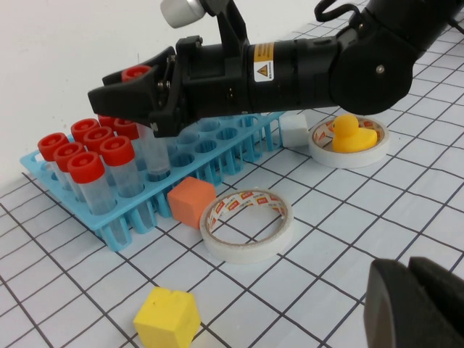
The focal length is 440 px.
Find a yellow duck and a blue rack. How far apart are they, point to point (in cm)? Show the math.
Yellow duck: pixel (351, 138), depth ≈ 50.3 cm
Blue rack: pixel (212, 148), depth ≈ 49.9 cm
Offset across the image ≈ 16.0 cm
Depth offset = 50.3 - 49.9 = 0.4 cm
Total distance = √(offset across the image² + depth offset²) = √(16.0² + 0.4²) = 16.0 cm
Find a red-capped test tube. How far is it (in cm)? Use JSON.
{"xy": [52, 141], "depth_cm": 43.5}
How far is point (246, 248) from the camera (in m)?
0.395
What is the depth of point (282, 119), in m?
0.560
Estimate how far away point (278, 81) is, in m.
0.356
